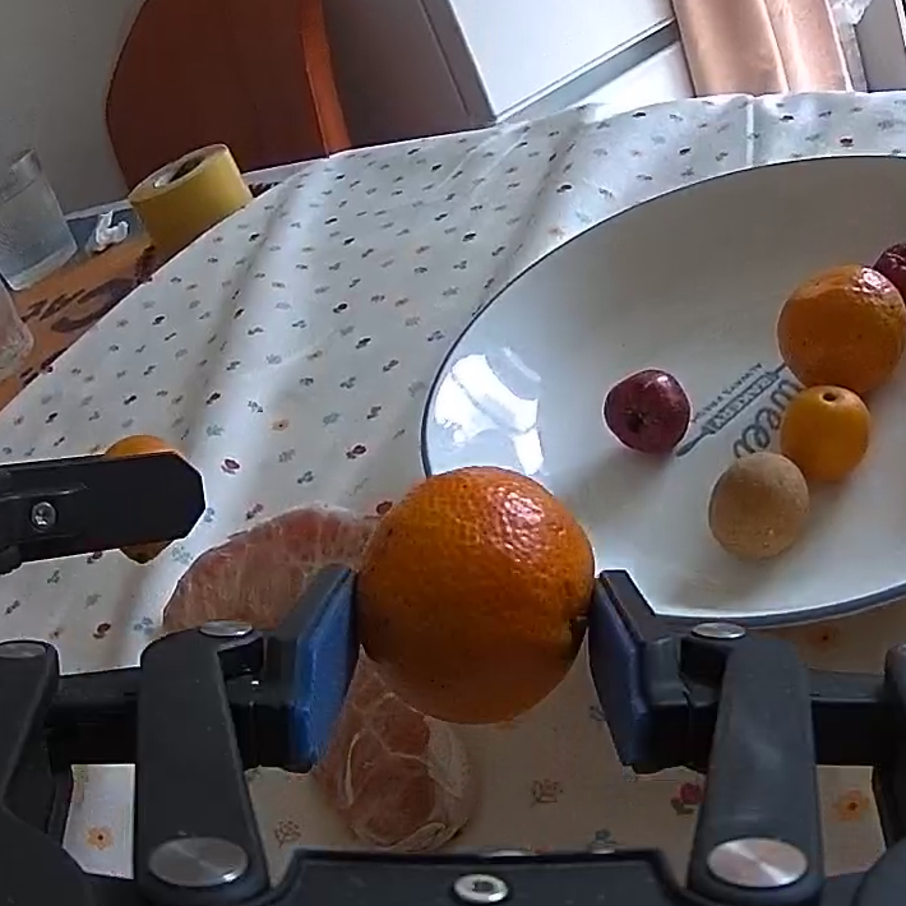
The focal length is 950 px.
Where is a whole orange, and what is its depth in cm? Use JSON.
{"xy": [476, 573], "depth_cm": 12.6}
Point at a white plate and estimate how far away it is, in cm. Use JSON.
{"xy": [682, 285], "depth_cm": 33.4}
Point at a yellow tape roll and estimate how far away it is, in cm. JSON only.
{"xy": [193, 193], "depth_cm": 61.8}
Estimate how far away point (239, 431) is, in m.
0.39
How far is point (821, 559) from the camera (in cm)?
22.7
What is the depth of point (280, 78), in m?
1.16
